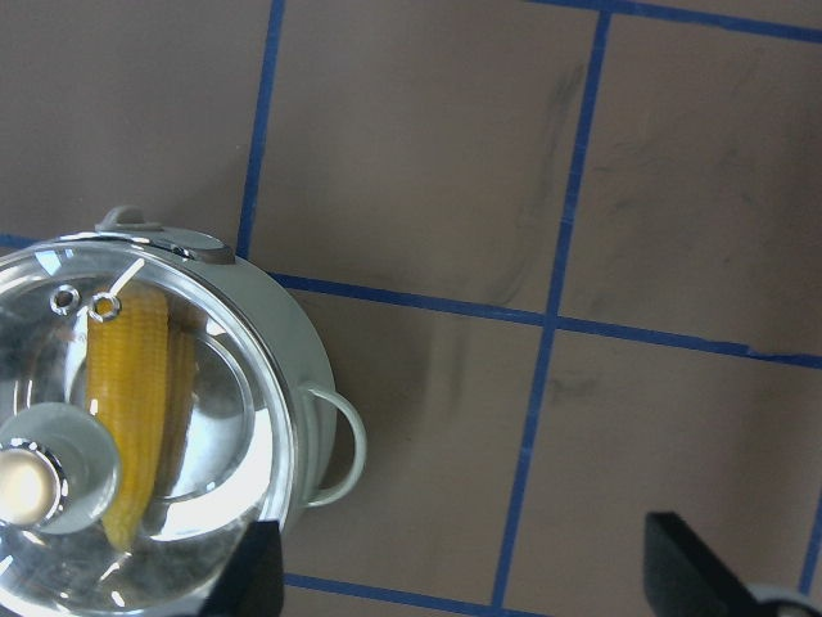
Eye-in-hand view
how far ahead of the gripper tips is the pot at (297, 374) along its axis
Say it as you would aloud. Twenty centimetres
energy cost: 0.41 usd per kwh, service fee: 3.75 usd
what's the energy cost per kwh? 0.41 usd per kwh
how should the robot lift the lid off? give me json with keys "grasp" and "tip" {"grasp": "the round knob in the middle of the lid", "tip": "lift straight up slowly and keep the glass from knocking the rim"}
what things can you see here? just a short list a metal pot, a glass lid, a yellow corn-shaped item, a tiled surface, dark gripper fingers
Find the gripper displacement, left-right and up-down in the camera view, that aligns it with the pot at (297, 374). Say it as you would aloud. Left eight centimetres and up zero centimetres
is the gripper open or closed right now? open
